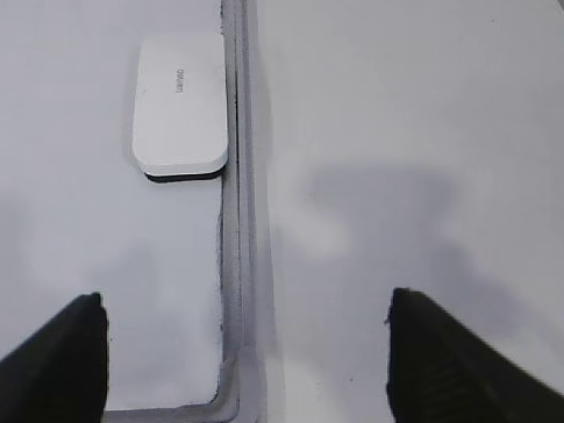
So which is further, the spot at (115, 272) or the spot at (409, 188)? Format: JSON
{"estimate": "spot at (409, 188)"}
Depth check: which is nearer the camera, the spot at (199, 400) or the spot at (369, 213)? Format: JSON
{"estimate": "spot at (199, 400)"}
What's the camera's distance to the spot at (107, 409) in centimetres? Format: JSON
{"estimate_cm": 29.2}
